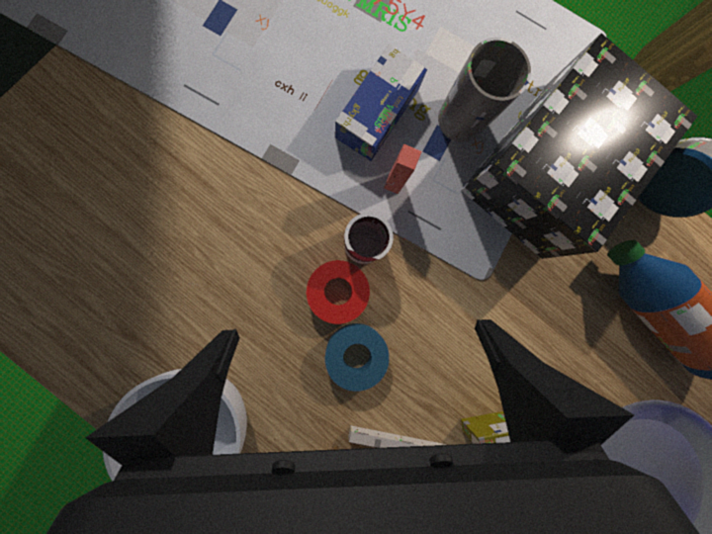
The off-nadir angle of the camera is 5°.
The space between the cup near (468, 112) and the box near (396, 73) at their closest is 0.033 metres.
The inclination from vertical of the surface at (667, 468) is 90°.
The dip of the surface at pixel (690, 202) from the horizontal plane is 90°.
